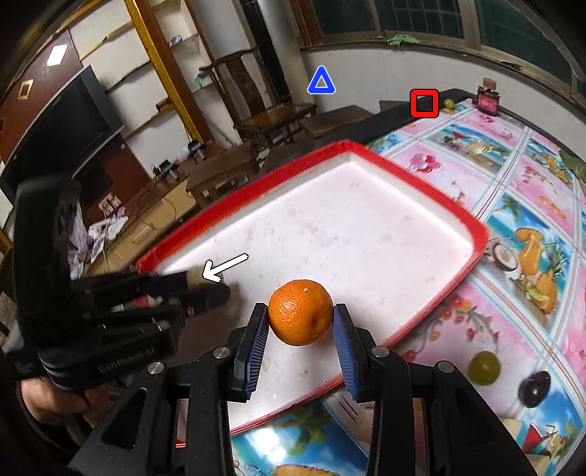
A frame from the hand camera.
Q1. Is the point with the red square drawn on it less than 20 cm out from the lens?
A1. no

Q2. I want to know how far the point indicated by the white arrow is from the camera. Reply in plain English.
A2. The z-distance from the camera to the point indicated by the white arrow is 17.0 cm.

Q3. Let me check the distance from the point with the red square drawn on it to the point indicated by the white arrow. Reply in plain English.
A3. Measured in 3D, the distance from the point with the red square drawn on it to the point indicated by the white arrow is 53.7 cm.

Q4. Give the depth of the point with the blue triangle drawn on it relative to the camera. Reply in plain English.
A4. The camera sees the point with the blue triangle drawn on it at a depth of 150.8 cm.

